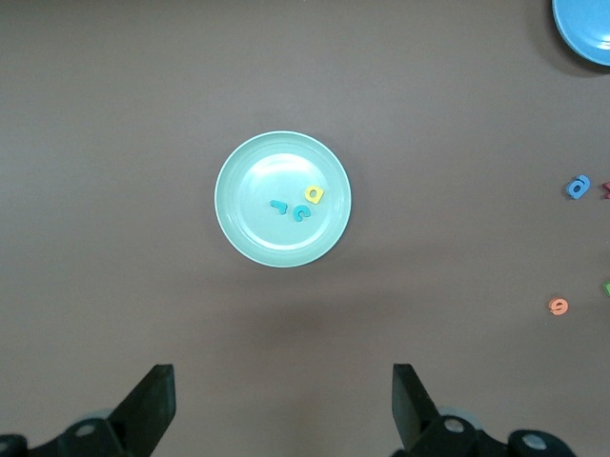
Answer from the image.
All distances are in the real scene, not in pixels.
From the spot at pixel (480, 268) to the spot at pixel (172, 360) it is 0.510 meters.
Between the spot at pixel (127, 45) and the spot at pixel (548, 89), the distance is 0.615 meters.
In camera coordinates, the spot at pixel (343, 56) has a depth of 0.529 meters.
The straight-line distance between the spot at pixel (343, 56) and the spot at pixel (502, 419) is 0.625 meters.
